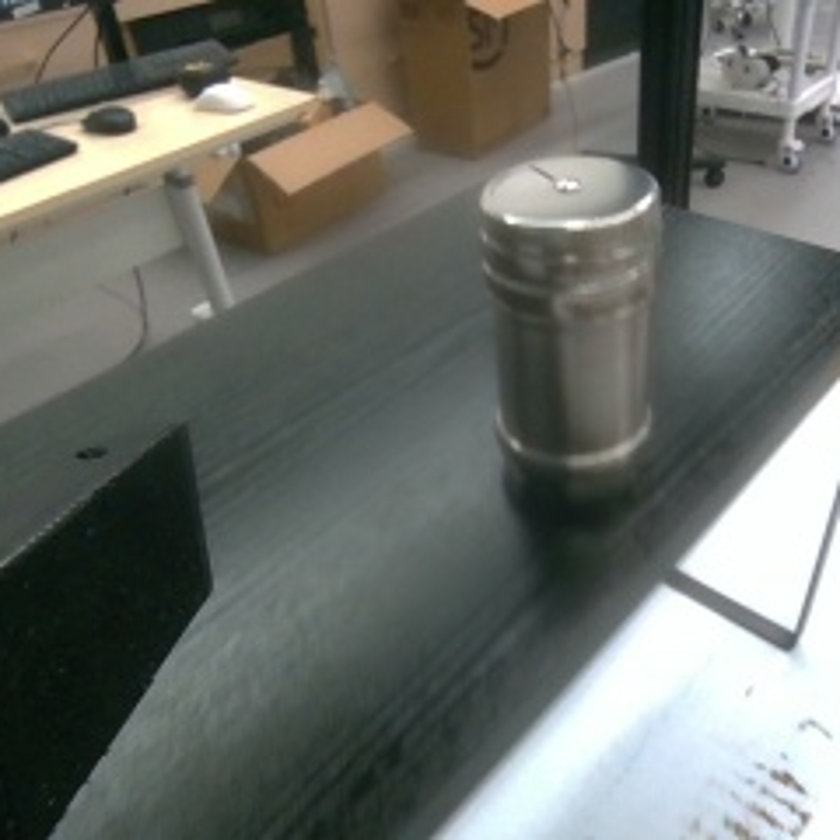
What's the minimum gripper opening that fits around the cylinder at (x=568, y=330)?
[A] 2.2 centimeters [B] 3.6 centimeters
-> [B]
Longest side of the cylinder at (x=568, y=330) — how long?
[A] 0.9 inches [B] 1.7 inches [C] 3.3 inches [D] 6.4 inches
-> [C]
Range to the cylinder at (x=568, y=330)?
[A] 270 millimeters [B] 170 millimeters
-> [B]
